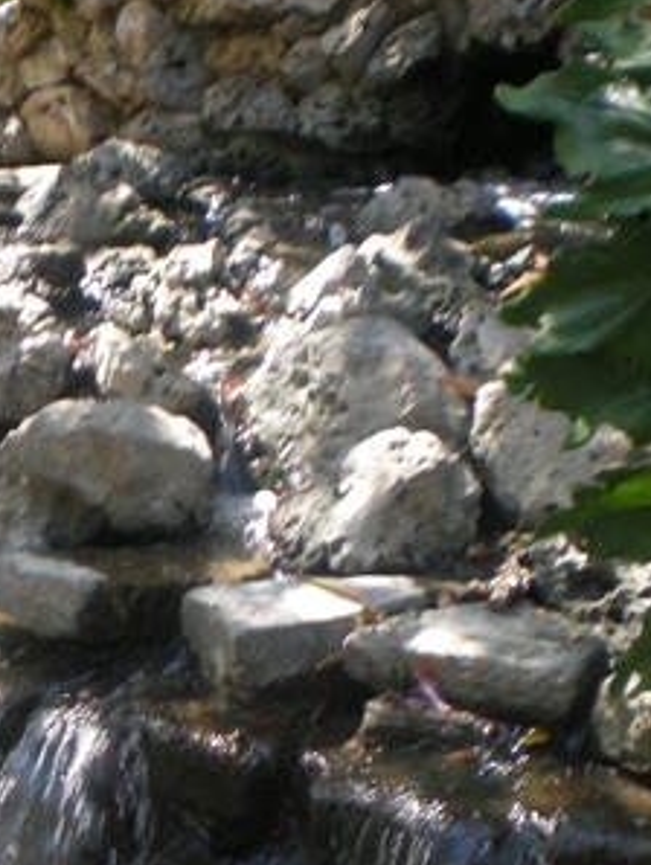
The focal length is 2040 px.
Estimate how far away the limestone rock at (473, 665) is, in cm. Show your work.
Edges: (350, 634), (600, 683)
Physical size ≈ 40.6 cm
Size in pixels = sqrt((600 - 350)^2 + (683 - 634)^2) = 255 px
Distance from the camera = focal length * physical size / size in pixels = 2040 * 40.6 / 255 = 324.8 cm
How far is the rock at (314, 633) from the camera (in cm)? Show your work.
Edges: (181, 626), (428, 601)
Physical size ≈ 42.0 cm
Size in pixels = sqrt((428 - 181)^2 + (626 - 601)^2) = 248 px
Distance from the camera = focal length * physical size / size in pixels = 2040 * 42.0 / 248 = 345.5 cm
